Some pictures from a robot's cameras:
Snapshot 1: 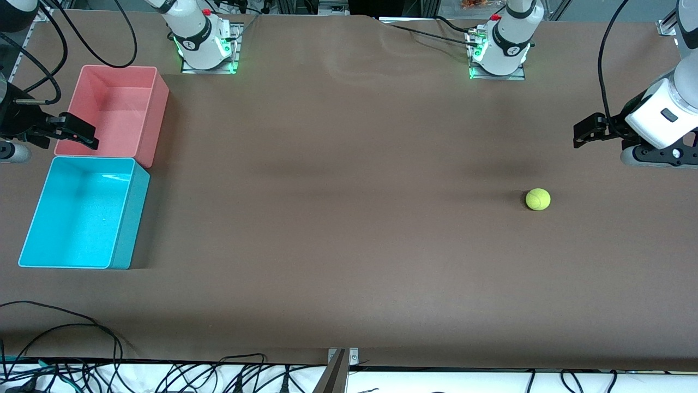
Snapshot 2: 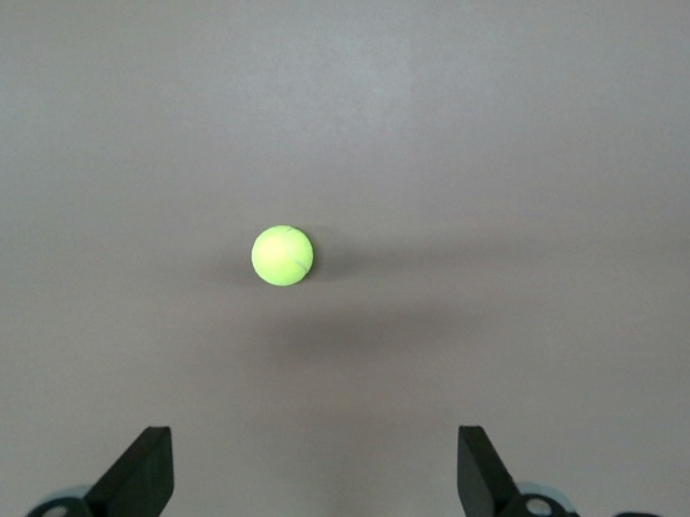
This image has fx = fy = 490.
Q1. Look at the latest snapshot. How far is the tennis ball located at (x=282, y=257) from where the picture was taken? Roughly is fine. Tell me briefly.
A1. From the lens, the tennis ball located at (x=282, y=257) is about 0.50 meters away.

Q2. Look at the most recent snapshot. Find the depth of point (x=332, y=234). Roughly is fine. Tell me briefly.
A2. Point (x=332, y=234) sits 0.54 meters from the camera.

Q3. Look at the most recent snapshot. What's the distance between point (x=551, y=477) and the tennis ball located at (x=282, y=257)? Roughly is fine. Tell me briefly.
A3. The distance of point (x=551, y=477) from the tennis ball located at (x=282, y=257) is about 0.43 meters.

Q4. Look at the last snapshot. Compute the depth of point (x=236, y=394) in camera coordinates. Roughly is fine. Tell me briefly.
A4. Point (x=236, y=394) appears at a camera distance of 0.59 meters.

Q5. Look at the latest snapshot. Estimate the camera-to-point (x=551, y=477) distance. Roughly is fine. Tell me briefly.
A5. Point (x=551, y=477) has a depth from the camera of 0.60 meters.

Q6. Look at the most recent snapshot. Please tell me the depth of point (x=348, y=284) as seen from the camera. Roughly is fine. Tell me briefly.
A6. From the lens, point (x=348, y=284) is about 0.56 meters away.

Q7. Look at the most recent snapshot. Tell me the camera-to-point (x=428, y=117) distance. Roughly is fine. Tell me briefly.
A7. The range from the camera to point (x=428, y=117) is 0.51 meters.

